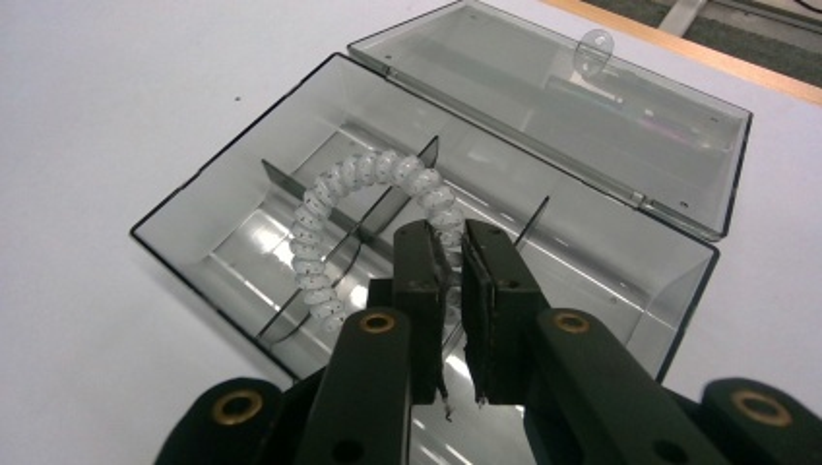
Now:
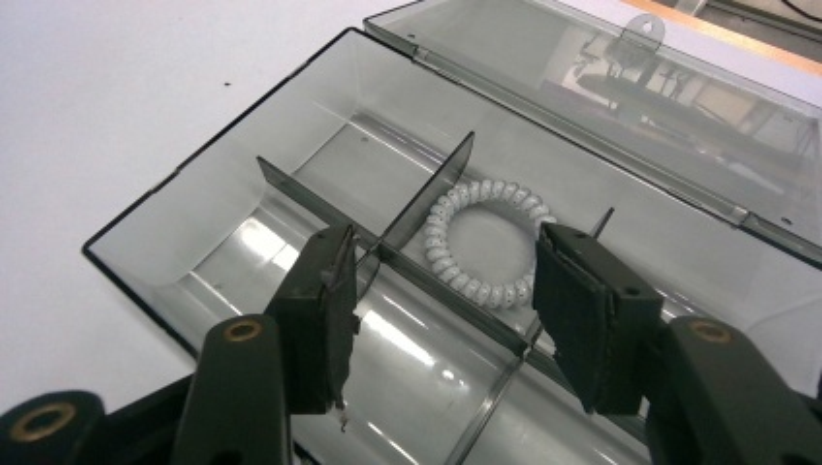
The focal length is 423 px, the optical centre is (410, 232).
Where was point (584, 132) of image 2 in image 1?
[520, 136]
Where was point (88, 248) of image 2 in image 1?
[134, 232]
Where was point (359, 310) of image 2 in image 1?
[345, 284]
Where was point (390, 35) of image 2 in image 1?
[368, 59]
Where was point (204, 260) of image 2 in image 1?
[221, 244]
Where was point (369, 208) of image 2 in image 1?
[354, 200]
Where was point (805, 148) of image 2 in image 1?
[722, 143]
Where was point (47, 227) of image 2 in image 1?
[94, 220]
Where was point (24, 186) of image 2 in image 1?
[75, 188]
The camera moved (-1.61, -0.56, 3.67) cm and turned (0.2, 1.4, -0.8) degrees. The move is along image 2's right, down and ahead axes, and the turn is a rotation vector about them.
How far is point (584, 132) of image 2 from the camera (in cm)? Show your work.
Match in image 1: (520, 136)
Lens distortion: small
With the camera's turn undone = (520, 136) rotated by (-0.2, -1.4, 0.8) degrees = (510, 140)
Parallax in x = 510 − 584 = -74 px
Pixels from centre = 510 − 410 = 100 px
Depth = (focal length × move right − pixels from centre × move ahead) ÷ parallax = (423 × (-1.61) − 100 × 3.67) ÷ (-74) = (-681.03 − 367) ÷ (-74) = -1048.03 ÷ (-74) = 14.2 cm
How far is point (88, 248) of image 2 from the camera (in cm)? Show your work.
Match in image 1: (134, 232)
Lens distortion: small
With the camera's turn undone = (134, 232) rotated by (-0.2, -1.4, 0.8) degrees = (119, 229)
Parallax in x = 119 − 88 = 31 px
Pixels from centre = 119 − 410 = -291 px
Depth = (focal length × move right − pixels from centre × move ahead) ÷ parallax = (423 × (-1.61) − (-291) × 3.67) ÷ 31 = (-681.03 − (-1067.97)) ÷ 31 = 386.94 ÷ 31 = 12.5 cm
